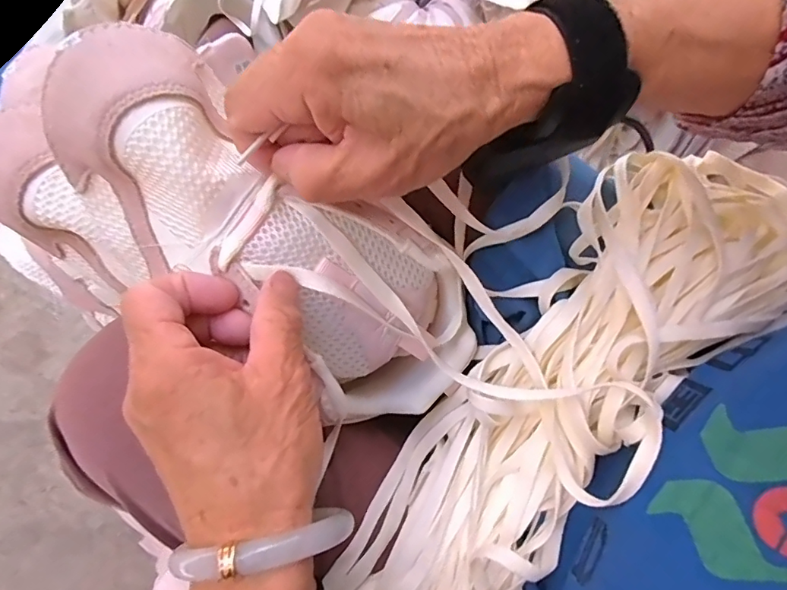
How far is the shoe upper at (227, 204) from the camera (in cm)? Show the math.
Opposite edges: (46, 74), (463, 382)
Actual size ≈ 25.3 cm
Size in the image = √((463 − 46)² + (382 − 74)²) = 518 px
Focal length ≈ 490 px
Distance from the camera = focal length × actual size / size in the image = 490 × 25.3 / 518 = 23.9 cm
